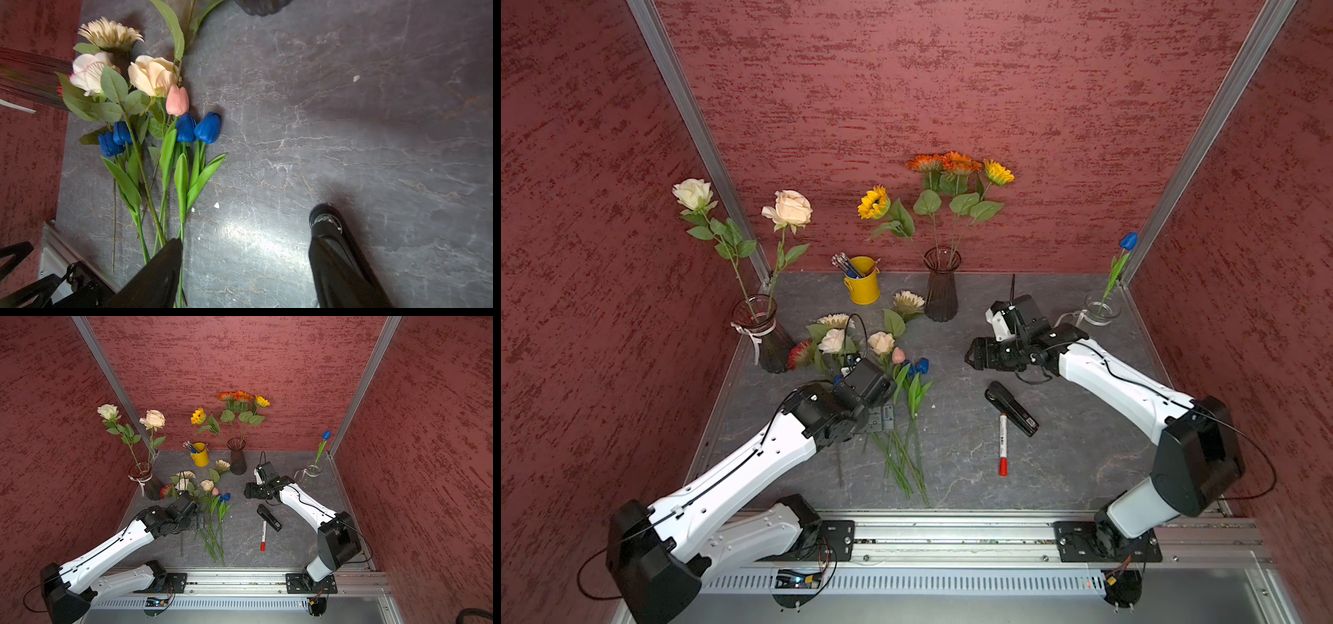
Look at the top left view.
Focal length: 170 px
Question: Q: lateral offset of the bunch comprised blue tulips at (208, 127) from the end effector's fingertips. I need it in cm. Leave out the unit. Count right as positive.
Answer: -5.1

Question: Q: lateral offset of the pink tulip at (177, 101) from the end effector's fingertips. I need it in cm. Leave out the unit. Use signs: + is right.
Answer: -10.4

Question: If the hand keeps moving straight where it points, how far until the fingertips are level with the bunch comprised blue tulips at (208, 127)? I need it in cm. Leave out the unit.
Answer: 17.0

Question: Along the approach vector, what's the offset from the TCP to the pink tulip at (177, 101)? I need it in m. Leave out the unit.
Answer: 0.208

